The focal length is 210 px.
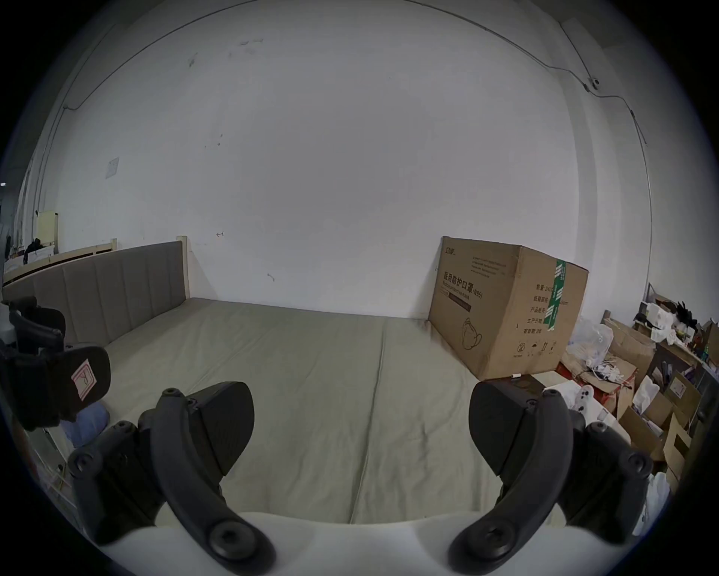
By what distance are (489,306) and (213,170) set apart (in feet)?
5.038

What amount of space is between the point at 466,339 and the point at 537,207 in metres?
1.163

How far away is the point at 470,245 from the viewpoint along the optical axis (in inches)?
33.66

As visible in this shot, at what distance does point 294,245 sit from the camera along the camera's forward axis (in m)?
1.081

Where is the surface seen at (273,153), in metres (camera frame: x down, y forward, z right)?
(-0.720, 0.938, -0.462)

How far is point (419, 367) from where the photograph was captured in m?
0.727

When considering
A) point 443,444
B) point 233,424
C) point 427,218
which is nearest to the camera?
point 233,424

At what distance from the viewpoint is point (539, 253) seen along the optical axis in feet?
1.801

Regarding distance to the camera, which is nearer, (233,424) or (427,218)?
(233,424)

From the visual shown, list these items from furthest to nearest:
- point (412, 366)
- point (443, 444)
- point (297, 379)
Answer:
point (412, 366), point (297, 379), point (443, 444)

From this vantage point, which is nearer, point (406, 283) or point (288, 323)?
point (288, 323)

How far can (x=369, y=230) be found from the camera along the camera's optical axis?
1.090 metres

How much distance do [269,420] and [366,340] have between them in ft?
1.783

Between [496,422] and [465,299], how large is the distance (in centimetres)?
88.9

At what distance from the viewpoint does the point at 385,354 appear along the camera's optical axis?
2.618 ft

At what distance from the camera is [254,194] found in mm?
988

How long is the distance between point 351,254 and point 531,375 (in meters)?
1.055

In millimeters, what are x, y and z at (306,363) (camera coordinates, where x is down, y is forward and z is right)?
(253, 679, -178)

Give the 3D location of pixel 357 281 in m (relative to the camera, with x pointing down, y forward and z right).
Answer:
(-0.040, 1.157, -0.010)

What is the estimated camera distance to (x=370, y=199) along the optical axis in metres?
1.047

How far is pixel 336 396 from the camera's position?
0.543m

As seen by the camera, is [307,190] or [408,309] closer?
[307,190]

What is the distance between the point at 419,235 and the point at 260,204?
2.885 feet
